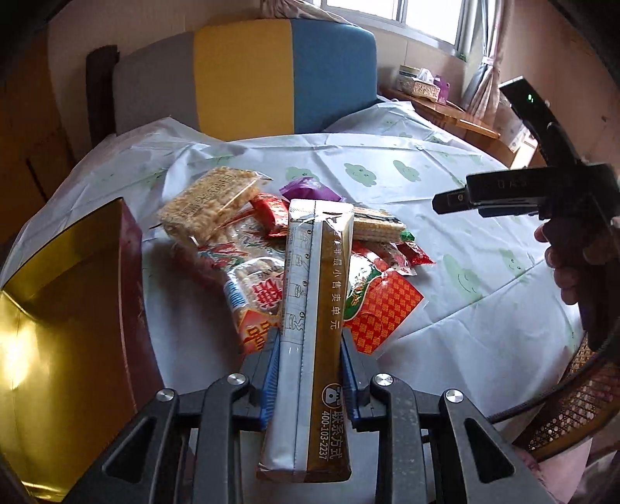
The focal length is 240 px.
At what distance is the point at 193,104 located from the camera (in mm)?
654

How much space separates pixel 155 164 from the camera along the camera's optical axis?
1.091ft

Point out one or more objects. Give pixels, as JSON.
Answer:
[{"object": "open box", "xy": [57, 329]}]

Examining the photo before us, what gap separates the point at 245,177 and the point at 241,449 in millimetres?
241

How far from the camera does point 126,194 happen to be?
284mm

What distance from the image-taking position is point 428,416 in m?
0.062

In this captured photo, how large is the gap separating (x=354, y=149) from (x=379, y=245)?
0.842ft

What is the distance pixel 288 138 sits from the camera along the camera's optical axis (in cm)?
39.3

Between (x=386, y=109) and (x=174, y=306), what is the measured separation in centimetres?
96.4

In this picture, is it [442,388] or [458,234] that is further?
[458,234]

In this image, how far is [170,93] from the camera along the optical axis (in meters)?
0.591

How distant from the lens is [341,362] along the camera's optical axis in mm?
96

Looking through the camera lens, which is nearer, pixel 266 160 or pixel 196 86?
pixel 266 160

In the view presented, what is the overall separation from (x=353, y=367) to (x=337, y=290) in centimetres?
4.0

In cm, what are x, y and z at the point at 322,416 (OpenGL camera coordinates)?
(0.6, -6.2, -8.8)

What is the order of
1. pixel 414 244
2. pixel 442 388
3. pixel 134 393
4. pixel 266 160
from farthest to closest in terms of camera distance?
pixel 266 160
pixel 414 244
pixel 442 388
pixel 134 393

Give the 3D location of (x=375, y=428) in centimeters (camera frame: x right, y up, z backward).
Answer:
(2.3, -5.3, -6.5)

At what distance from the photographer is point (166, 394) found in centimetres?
6.3
